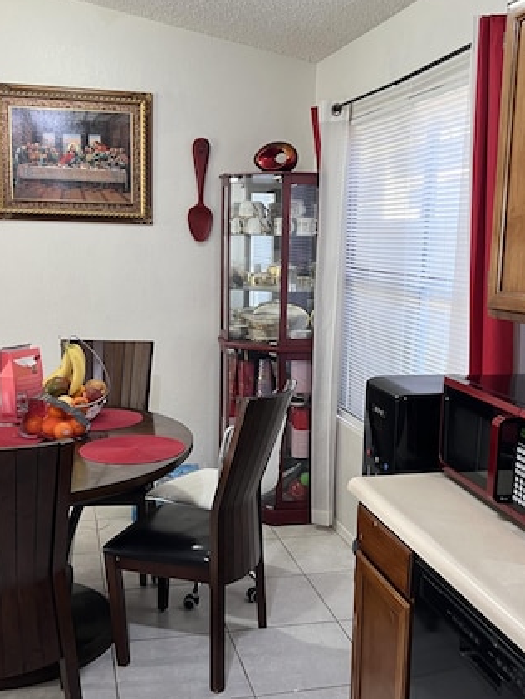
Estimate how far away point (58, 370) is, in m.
2.86
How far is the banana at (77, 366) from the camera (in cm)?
285.9
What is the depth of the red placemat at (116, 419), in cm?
299.6
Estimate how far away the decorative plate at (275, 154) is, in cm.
383.2
